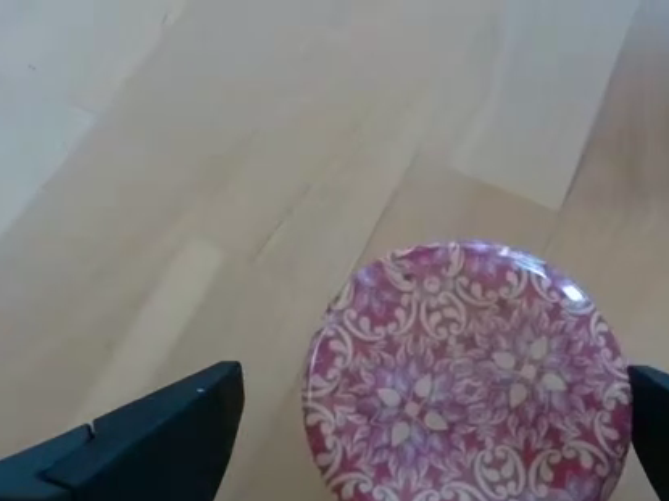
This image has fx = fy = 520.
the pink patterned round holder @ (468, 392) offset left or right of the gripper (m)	0.006 right
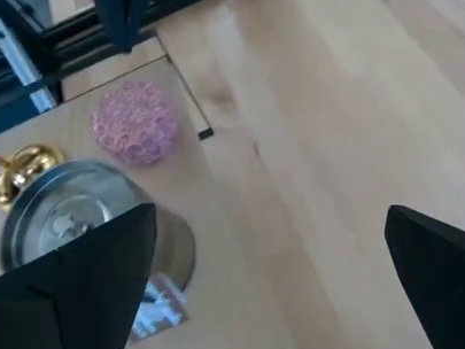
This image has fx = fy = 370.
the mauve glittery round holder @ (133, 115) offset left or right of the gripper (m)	0.090 left
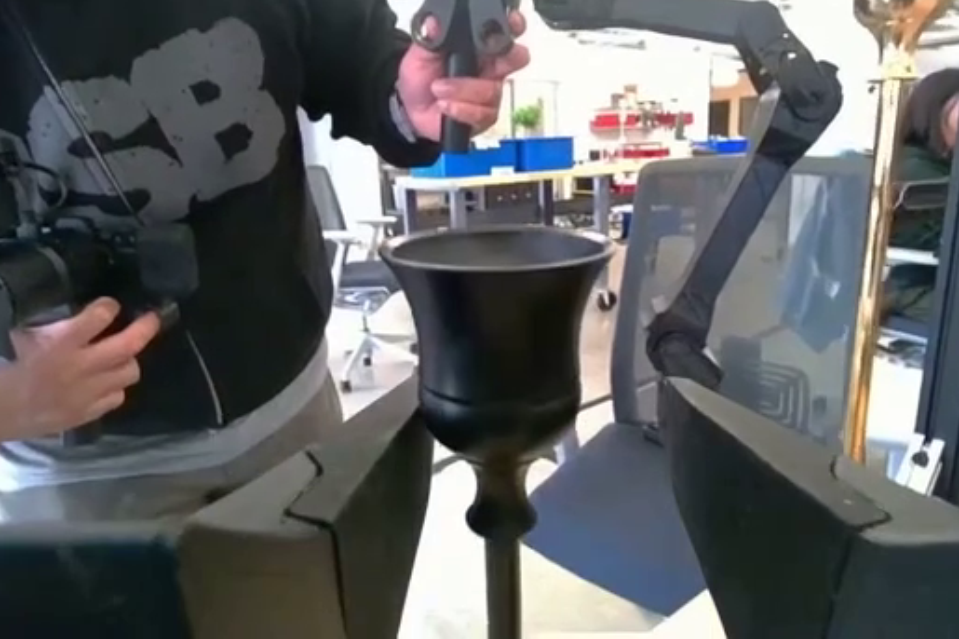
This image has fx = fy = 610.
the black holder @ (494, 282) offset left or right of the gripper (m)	0.011 left
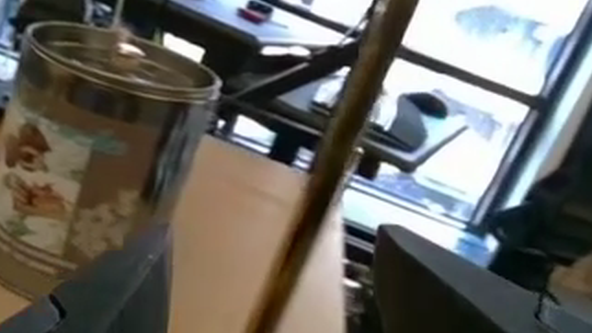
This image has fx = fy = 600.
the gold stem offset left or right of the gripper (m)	0.015 right
